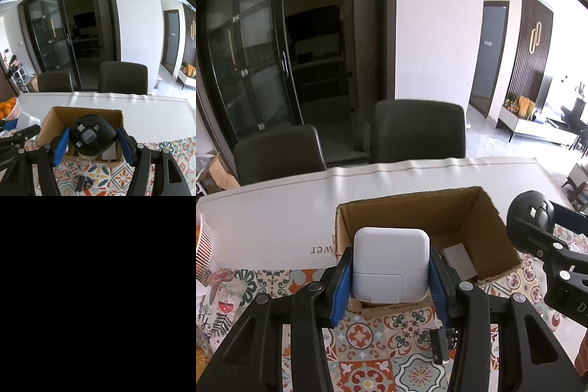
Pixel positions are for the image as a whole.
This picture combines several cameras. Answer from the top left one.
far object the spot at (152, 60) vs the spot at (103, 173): The spot at (152, 60).
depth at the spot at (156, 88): 169 centimeters.
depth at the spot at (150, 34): 85 centimeters.
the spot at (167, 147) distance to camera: 27 centimeters.
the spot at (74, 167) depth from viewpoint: 27 centimeters.
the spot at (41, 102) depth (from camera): 57 centimeters.
